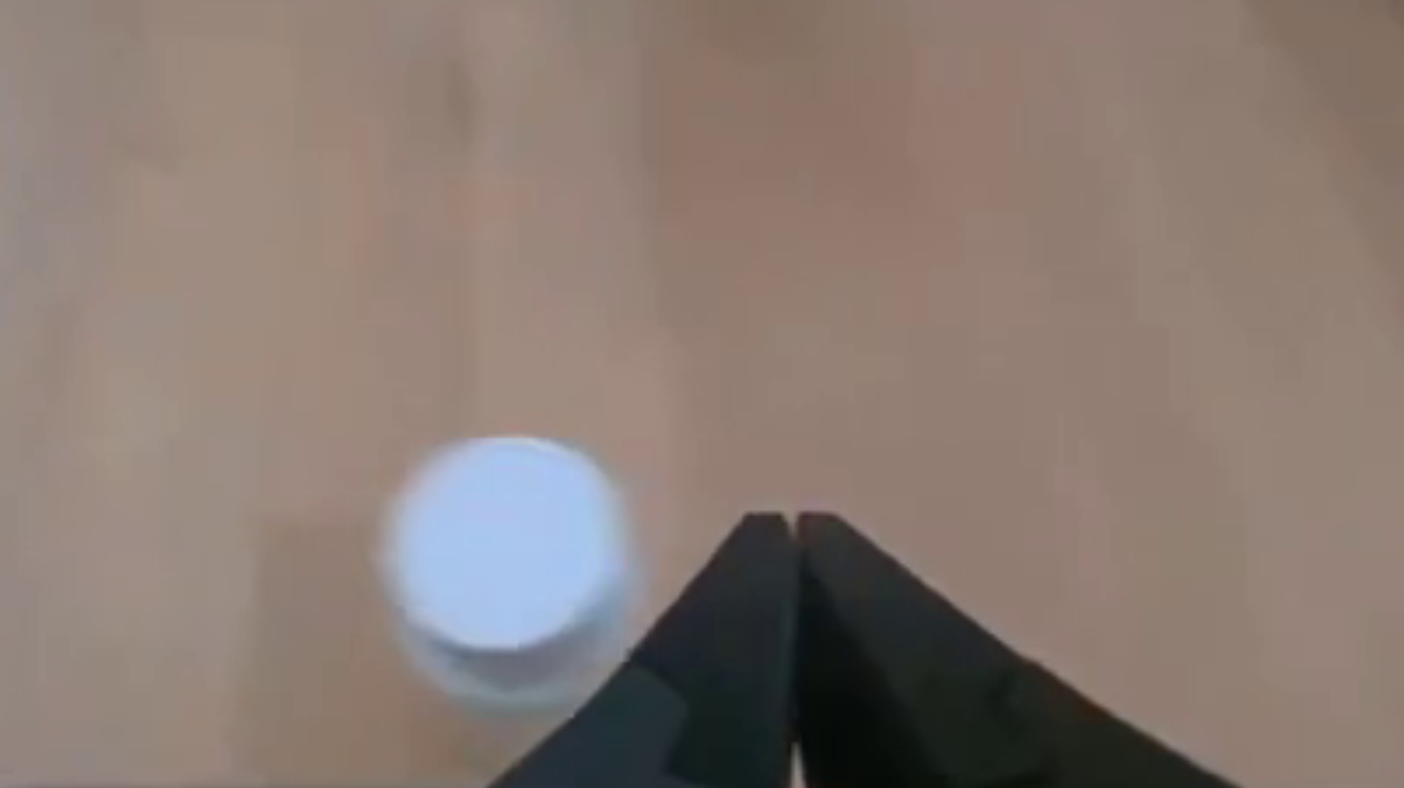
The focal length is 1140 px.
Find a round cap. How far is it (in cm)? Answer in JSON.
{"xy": [512, 569], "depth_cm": 16.9}
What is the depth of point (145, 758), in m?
0.219
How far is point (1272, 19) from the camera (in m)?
0.339
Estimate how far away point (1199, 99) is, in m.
0.321
